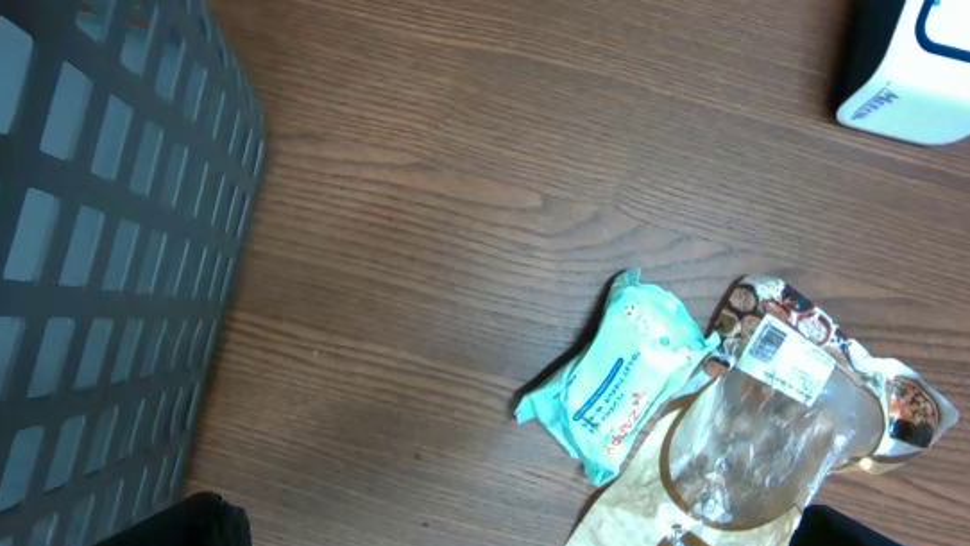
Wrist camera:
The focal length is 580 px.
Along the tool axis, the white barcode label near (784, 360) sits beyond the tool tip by 0.244m.
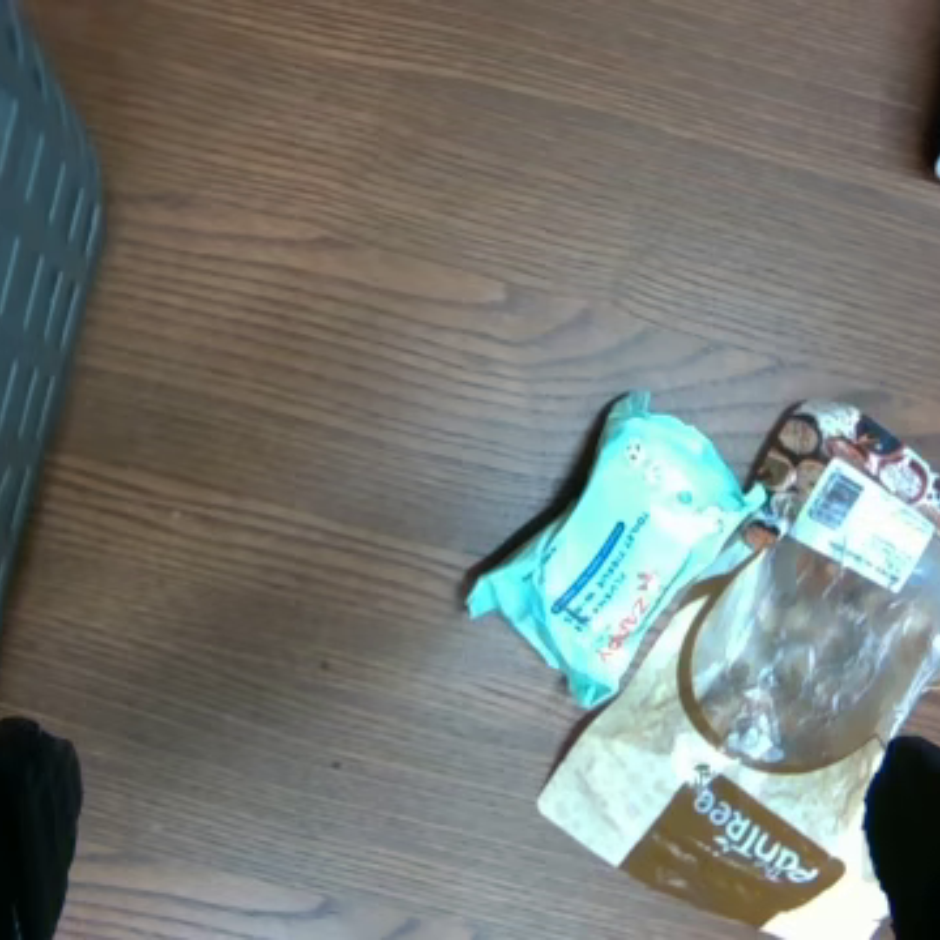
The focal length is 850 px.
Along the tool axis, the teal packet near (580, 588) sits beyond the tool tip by 0.226m.
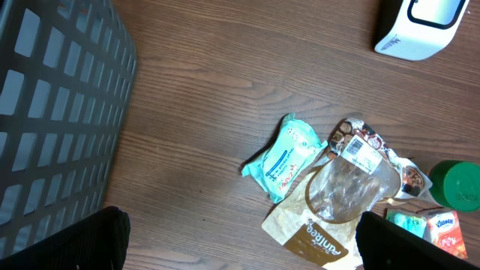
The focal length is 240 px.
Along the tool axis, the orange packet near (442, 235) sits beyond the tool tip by 0.196m.
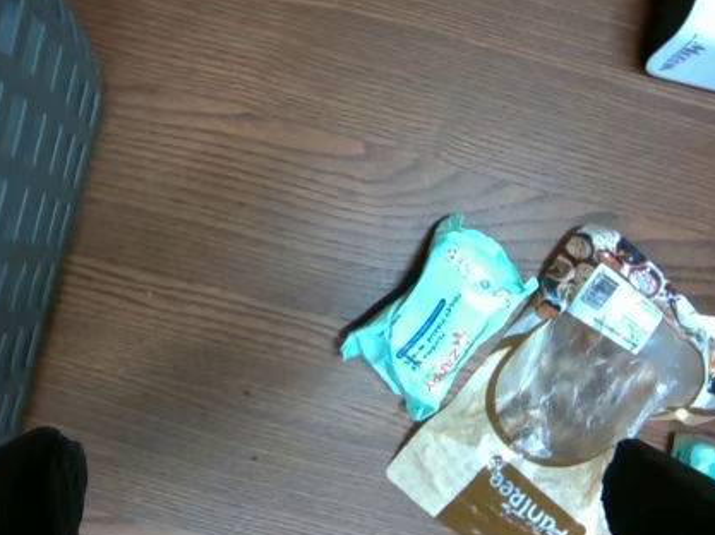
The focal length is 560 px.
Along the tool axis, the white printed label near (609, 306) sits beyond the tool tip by 0.236m.
